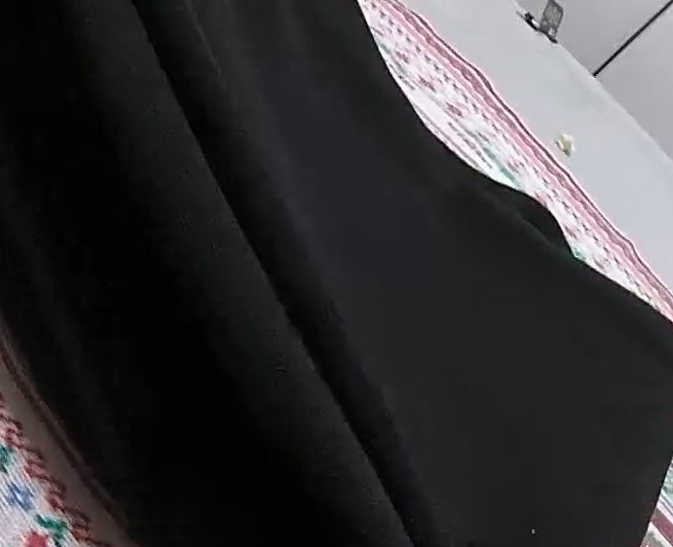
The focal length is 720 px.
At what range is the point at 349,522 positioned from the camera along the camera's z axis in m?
0.101

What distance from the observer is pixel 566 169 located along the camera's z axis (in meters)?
0.491

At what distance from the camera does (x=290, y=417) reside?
10.6 cm

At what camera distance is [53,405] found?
0.436ft
